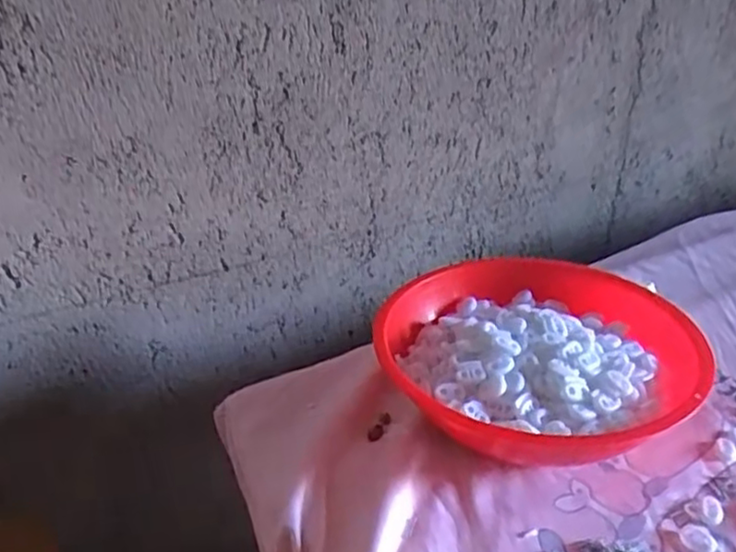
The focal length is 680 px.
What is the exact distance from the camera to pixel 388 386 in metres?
0.581

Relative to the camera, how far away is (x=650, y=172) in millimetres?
1046

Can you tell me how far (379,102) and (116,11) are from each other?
0.935ft

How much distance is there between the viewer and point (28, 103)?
589 mm

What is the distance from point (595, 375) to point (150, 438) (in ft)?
1.904

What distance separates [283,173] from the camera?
73.9 centimetres

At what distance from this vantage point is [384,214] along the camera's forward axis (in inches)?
32.92

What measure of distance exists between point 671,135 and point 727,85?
121 millimetres

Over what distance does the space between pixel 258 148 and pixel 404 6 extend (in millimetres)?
219

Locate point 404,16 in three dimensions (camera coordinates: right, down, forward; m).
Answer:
(0.040, -0.282, 0.735)

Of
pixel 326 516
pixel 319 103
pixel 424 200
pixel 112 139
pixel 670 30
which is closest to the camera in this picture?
pixel 326 516

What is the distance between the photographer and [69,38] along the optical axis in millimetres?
585

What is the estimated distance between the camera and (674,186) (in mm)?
1089

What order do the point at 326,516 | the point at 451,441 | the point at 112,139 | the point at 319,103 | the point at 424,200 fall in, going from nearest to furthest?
the point at 326,516 → the point at 451,441 → the point at 112,139 → the point at 319,103 → the point at 424,200

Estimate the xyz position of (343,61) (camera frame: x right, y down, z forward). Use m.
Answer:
(-0.026, -0.227, 0.716)

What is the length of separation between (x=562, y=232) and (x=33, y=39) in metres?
0.742

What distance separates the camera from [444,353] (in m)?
0.538

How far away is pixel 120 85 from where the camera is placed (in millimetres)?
611

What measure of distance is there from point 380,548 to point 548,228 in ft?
2.186

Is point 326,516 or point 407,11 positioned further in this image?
point 407,11

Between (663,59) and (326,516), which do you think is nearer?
(326,516)

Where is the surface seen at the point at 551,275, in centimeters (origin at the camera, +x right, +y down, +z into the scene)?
(17.1, 0.0, 63.2)

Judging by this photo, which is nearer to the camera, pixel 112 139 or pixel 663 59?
pixel 112 139
